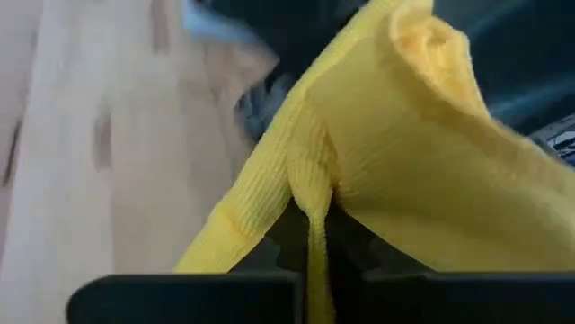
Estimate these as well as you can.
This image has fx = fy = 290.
The estimated depth of the cloth at pixel (313, 202) from the camera is 0.087 meters.
The estimated depth of pixel (311, 213) from the camera is 0.085 meters.
The estimated depth of pixel (18, 154) from the camera is 0.140 meters.
The estimated depth of pixel (167, 180) from the camera is 0.166 meters.
The estimated depth of pixel (232, 119) from the camera is 0.209 meters.
The estimated depth of pixel (156, 226) from the camera is 0.151 meters.
